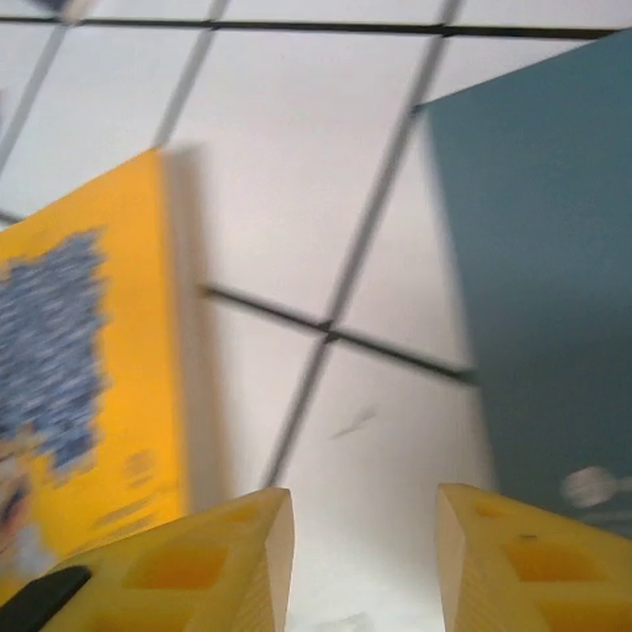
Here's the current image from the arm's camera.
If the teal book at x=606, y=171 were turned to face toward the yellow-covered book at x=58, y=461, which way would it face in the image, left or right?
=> left
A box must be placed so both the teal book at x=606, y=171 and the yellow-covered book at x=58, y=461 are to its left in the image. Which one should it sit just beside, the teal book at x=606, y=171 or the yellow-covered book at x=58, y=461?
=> the teal book
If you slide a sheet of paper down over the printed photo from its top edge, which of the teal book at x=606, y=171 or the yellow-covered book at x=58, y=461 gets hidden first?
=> the teal book
